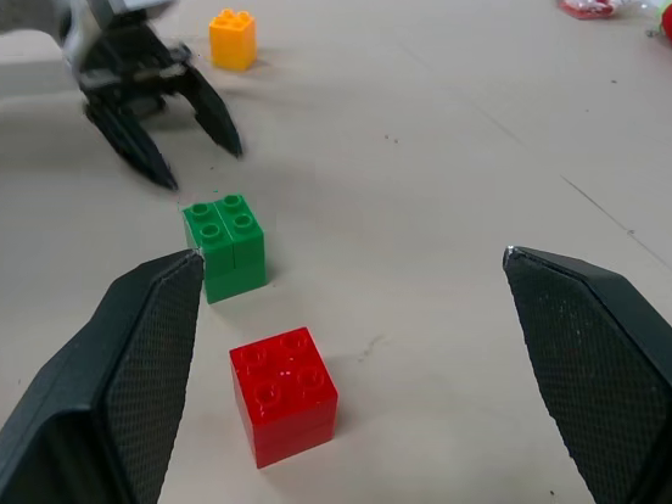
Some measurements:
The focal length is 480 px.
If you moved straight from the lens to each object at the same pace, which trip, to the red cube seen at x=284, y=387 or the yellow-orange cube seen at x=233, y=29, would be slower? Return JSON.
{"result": "the yellow-orange cube"}

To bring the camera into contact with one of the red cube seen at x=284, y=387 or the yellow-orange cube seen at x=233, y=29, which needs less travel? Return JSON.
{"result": "the red cube"}

